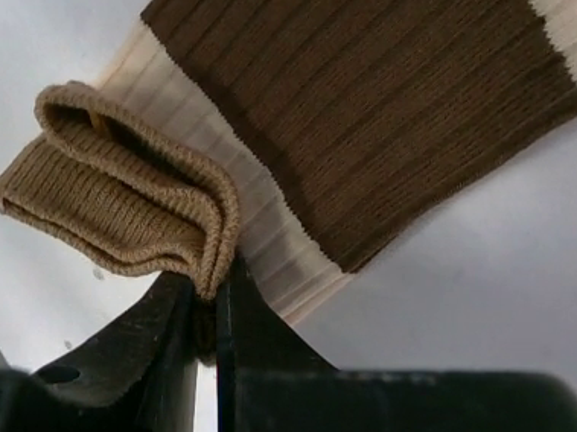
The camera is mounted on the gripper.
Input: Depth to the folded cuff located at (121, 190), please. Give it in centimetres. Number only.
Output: 12.8
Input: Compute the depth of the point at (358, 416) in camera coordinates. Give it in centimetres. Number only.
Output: 3.4
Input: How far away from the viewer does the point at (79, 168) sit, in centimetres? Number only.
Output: 12.9
